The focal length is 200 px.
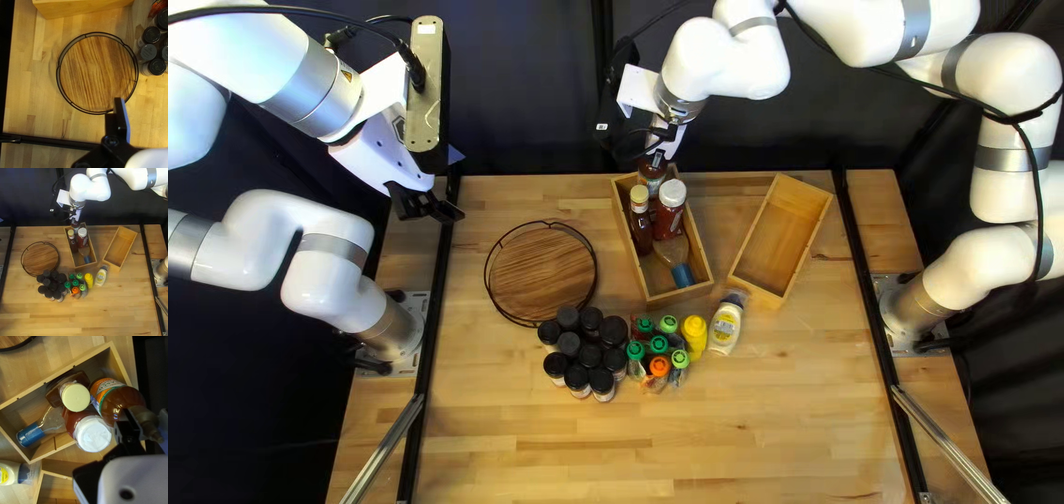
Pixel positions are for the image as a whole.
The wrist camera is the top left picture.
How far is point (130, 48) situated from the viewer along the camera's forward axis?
55.4 cm

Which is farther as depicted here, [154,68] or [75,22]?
[75,22]

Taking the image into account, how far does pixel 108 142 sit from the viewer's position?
103 mm

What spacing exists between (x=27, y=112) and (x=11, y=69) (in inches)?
5.67

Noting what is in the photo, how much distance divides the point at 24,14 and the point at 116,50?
1.008 feet

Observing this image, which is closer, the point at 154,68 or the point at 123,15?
the point at 154,68

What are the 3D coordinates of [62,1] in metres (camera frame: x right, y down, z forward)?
(-0.054, -0.209, 0.507)

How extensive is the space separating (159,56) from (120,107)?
42.0 centimetres

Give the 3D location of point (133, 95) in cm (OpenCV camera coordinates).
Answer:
(15.7, 3.5, 60.2)

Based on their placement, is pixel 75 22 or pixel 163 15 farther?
pixel 75 22

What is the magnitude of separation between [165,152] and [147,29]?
468 mm

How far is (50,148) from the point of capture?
62.8 cm

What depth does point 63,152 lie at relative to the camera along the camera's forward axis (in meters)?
0.62

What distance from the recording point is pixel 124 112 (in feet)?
0.40

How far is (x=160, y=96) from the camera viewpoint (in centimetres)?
59.5

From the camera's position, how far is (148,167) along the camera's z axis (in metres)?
0.07

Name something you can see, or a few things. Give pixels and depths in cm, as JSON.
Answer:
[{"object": "round rack", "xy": [98, 74], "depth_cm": 58.6}]

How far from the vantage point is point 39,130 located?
24.80 inches
